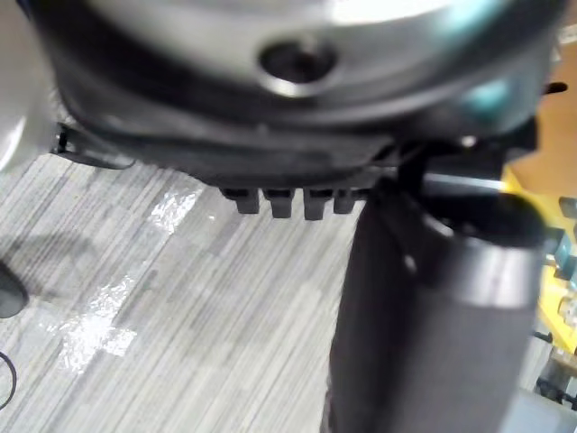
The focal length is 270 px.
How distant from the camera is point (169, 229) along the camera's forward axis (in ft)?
2.034

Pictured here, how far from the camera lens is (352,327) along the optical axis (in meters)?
0.067

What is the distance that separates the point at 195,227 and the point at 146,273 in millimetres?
148

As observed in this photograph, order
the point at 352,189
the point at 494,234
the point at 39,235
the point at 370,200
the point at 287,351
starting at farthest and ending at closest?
1. the point at 287,351
2. the point at 39,235
3. the point at 352,189
4. the point at 370,200
5. the point at 494,234

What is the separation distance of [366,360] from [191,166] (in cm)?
6.1

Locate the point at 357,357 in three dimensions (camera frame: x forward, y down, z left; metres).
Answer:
(0.065, 0.030, -0.014)

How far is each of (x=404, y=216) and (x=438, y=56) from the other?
0.088 feet

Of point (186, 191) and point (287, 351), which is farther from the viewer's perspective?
point (287, 351)

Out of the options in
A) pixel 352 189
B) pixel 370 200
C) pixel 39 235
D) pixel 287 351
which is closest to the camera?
pixel 370 200

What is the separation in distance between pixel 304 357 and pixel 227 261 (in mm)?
459

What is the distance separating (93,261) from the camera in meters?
0.565

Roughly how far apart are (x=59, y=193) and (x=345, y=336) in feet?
2.160

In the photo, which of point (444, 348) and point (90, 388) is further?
point (90, 388)

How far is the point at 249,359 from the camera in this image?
2.660ft

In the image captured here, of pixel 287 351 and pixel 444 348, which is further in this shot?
pixel 287 351

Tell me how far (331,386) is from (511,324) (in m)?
0.053

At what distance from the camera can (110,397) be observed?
0.636 metres

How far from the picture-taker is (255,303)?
2.546ft

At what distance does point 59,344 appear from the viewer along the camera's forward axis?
0.564 metres

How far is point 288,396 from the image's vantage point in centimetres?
92.7

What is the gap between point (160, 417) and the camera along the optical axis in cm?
71.1

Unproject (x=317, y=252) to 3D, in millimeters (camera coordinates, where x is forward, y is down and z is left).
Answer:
(830, 62, -52)

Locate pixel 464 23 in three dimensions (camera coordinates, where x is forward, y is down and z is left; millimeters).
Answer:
(39, -30, -24)
